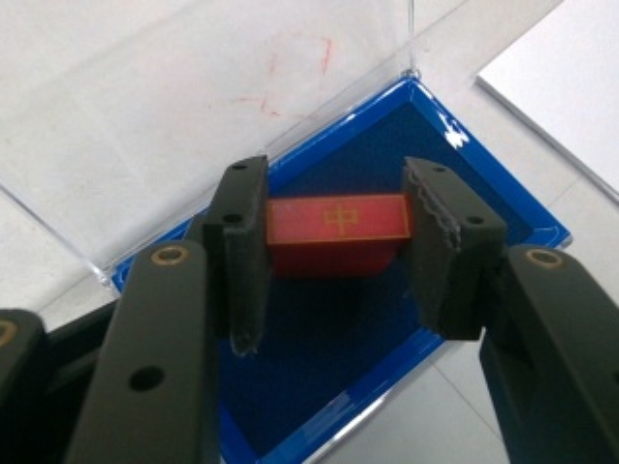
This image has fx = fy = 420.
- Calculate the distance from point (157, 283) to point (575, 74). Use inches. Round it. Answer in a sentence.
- As the crow flies, point (157, 283) to point (575, 74) is 8 inches.
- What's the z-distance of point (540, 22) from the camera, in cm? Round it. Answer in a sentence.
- Point (540, 22) lies at roughly 19 centimeters from the camera.
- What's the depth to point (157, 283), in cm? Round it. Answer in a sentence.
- Seen from the camera, point (157, 283) lies at a depth of 7 centimeters.
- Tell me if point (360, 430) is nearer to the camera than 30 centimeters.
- Yes
